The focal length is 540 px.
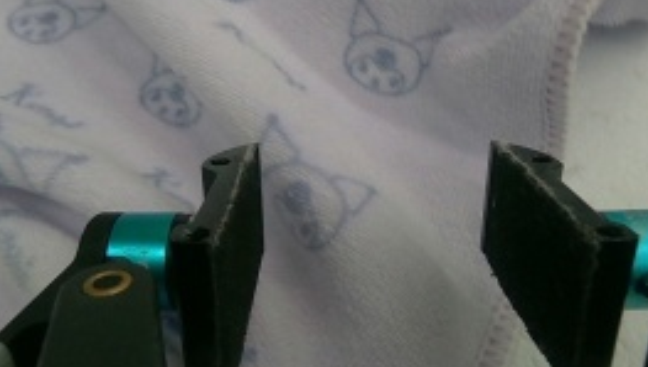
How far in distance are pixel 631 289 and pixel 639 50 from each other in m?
0.111

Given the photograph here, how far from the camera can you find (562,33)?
9.7 cm

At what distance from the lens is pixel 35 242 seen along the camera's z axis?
10.0cm

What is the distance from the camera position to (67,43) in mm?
137

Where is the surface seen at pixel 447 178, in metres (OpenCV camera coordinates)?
(0.025, -0.001, 0.111)

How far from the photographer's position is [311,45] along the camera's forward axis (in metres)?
0.132

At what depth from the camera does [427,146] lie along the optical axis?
4.63 inches

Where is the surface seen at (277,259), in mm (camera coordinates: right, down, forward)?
(-9, 14, 102)

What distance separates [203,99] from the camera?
0.116m

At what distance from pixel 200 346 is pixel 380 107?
0.072 meters

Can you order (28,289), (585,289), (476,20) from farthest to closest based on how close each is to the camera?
(476,20), (28,289), (585,289)

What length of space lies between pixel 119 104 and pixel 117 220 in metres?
0.054

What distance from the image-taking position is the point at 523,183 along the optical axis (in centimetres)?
8.1

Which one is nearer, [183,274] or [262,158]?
[183,274]

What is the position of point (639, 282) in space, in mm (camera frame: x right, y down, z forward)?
(42, 13, 72)

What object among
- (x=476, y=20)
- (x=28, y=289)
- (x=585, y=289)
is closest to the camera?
(x=585, y=289)

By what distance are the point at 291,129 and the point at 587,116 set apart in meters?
0.083

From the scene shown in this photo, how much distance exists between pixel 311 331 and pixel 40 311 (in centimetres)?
4.5

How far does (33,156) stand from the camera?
106 mm

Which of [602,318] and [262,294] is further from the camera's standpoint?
[262,294]

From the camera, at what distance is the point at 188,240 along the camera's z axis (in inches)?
2.81

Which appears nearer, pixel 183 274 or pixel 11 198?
pixel 183 274

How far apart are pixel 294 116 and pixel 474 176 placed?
0.128ft
